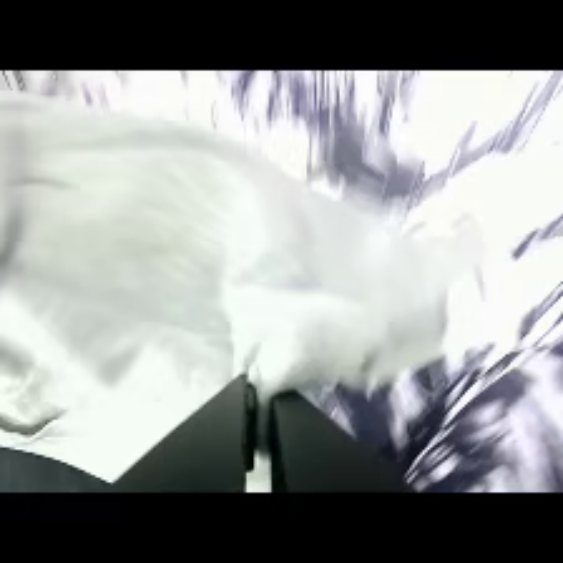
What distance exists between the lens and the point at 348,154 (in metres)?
0.320

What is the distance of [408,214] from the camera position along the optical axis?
30.9 cm

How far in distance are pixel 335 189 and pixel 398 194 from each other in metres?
0.038

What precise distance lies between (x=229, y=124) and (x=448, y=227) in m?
0.152

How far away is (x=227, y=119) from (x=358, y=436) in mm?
215

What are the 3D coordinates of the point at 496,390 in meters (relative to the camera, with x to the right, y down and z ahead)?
(0.132, 0.041, 0.303)

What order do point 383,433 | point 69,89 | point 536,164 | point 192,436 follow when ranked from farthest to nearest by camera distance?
point 69,89, point 383,433, point 536,164, point 192,436

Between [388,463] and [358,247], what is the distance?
0.436 ft

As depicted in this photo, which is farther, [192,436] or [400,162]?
[400,162]

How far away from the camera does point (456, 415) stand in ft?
1.047

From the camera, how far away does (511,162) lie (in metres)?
0.270

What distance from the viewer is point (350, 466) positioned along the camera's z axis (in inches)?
4.22

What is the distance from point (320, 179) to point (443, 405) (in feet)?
0.479

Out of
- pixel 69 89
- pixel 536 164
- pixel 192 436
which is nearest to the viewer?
pixel 192 436

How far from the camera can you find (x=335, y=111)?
0.317m

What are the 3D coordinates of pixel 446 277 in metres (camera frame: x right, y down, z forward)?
(0.106, -0.019, 0.305)

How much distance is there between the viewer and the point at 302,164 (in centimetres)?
33.9

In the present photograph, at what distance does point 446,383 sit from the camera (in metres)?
0.318

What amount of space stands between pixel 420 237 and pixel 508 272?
0.048 meters

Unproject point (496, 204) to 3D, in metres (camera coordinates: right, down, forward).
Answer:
(0.122, -0.052, 0.281)

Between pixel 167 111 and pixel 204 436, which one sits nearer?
pixel 204 436

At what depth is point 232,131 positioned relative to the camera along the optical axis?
0.364 metres

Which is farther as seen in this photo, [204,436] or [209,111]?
[209,111]
